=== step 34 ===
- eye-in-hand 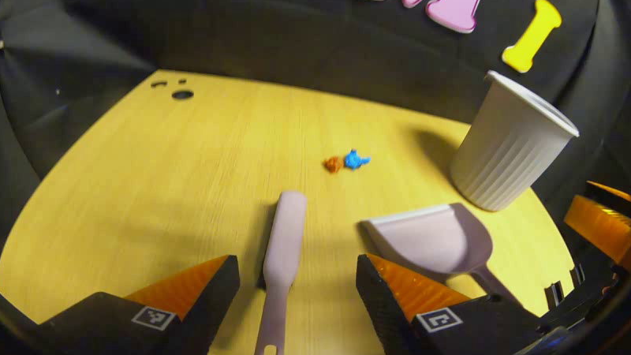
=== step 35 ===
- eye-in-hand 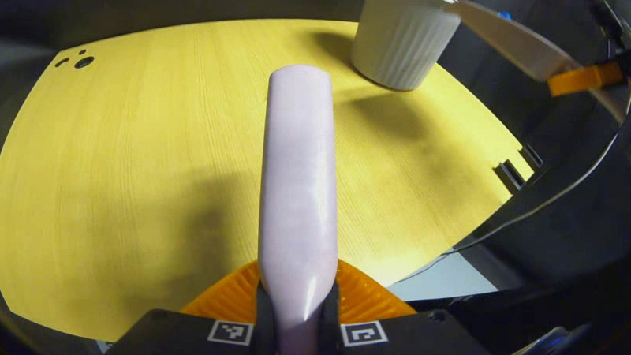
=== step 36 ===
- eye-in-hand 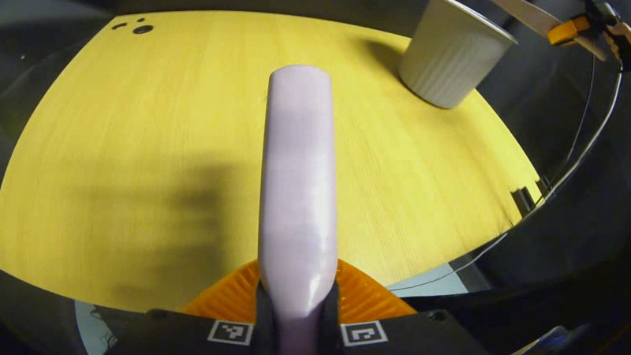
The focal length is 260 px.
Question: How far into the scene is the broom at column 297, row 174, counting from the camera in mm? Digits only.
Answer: 117

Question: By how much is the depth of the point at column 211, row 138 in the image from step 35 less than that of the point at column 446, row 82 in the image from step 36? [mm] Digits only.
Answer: 127

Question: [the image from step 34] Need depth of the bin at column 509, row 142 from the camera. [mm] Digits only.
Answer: 334

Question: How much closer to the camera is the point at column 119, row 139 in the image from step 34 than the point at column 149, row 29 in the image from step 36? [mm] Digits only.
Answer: 60

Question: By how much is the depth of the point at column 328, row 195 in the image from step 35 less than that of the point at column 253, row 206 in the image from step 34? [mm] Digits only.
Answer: 219

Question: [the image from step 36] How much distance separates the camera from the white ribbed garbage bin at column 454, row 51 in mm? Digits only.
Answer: 360

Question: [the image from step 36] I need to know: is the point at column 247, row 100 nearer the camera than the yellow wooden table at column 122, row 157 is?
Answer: Nope

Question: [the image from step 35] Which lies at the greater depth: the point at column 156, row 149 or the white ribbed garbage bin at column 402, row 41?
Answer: white ribbed garbage bin at column 402, row 41

